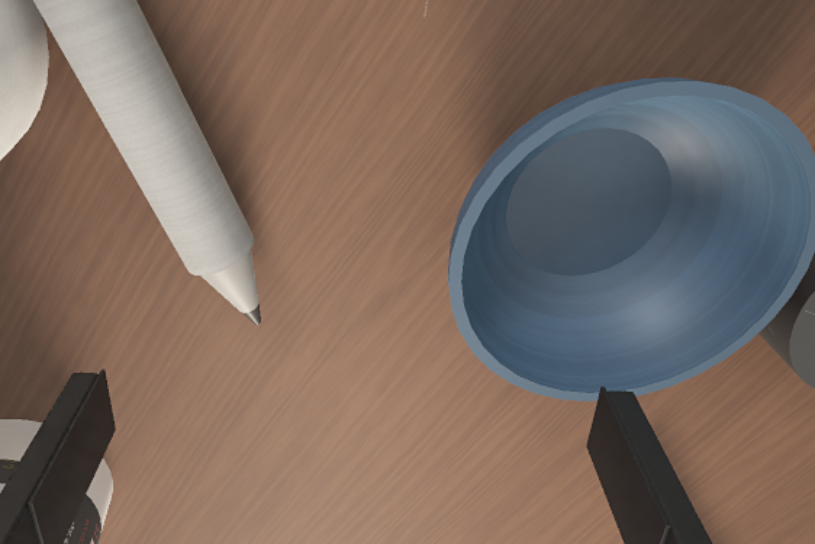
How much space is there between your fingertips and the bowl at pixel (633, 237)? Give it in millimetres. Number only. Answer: 98
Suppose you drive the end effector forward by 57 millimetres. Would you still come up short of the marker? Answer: nope
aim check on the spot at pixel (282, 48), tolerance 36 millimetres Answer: nope
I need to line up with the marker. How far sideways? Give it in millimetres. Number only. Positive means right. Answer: -48
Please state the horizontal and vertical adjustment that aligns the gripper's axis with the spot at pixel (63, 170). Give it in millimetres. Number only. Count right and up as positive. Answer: (-73, 28)
